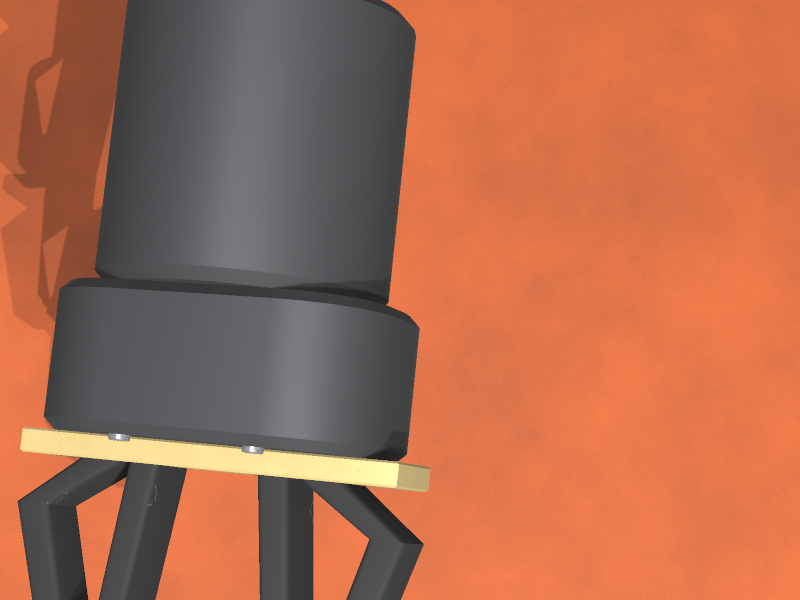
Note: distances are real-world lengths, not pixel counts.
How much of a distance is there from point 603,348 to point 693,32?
0.467 ft

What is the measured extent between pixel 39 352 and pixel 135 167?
343 mm

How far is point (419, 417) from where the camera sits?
2.467 feet

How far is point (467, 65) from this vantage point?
30.40 inches

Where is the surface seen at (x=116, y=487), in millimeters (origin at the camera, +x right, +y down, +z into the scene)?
(-116, 77, 742)

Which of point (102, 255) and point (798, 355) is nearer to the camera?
point (102, 255)

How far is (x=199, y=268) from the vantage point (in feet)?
1.339

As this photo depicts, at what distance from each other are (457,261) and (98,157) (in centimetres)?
15.6

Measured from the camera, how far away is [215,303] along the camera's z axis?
1.351 ft

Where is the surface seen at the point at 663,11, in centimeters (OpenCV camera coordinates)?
(11.3, -12.4, 77.9)

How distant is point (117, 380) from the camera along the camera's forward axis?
41.7 cm

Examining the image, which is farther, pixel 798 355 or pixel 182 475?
pixel 798 355

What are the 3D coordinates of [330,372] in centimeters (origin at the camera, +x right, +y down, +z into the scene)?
(-1.6, 1.6, 40.6)

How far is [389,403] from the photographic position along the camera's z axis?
0.420m

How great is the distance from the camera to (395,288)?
0.758 metres

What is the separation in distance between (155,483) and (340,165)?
89mm

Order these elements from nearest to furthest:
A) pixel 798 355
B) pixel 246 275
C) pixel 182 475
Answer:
1. pixel 246 275
2. pixel 182 475
3. pixel 798 355

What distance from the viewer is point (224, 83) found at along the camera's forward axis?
0.412m

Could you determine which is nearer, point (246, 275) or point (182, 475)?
point (246, 275)

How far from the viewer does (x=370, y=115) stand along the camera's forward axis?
424 mm

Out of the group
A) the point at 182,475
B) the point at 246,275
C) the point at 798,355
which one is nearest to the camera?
the point at 246,275

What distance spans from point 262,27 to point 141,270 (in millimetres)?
62

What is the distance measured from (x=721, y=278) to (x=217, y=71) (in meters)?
0.397
